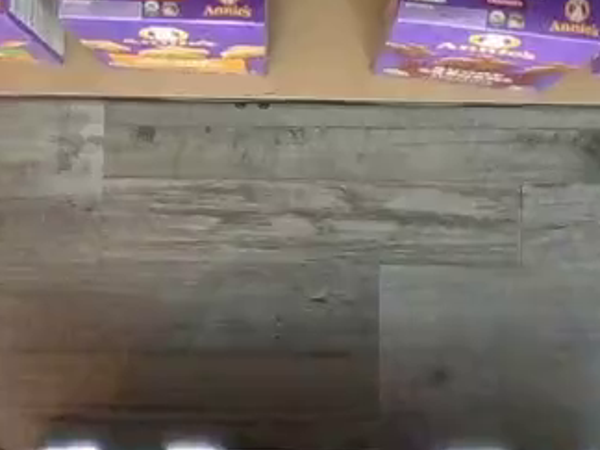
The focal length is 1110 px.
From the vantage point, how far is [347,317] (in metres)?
0.987

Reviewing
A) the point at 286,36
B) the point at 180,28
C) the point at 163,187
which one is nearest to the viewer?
the point at 180,28

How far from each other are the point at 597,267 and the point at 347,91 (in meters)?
0.272

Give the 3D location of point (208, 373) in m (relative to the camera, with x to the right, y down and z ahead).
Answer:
(-0.081, 0.130, 0.986)

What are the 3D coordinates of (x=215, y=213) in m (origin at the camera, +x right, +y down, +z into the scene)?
(-0.075, -0.010, 0.989)

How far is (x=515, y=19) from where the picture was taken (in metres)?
0.726

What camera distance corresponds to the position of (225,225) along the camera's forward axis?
3.242 ft

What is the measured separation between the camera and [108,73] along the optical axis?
92.2 centimetres

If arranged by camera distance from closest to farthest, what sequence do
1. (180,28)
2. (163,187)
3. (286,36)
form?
(180,28) < (286,36) < (163,187)

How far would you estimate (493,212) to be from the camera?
0.990 meters

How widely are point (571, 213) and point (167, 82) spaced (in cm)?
36.9

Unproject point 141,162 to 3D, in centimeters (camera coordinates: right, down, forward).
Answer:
(-14.2, -5.6, 98.9)

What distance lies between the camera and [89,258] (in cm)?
98.7

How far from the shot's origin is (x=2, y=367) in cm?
98.3

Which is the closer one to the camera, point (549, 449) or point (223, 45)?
point (223, 45)

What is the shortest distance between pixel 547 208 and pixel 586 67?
0.431 ft

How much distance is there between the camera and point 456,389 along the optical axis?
3.239ft

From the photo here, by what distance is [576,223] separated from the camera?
98.9 cm

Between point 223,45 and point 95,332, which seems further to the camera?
point 95,332

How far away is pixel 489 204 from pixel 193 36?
1.142 feet

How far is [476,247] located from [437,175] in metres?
0.072

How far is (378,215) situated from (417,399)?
163mm

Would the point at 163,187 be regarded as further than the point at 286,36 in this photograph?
Yes
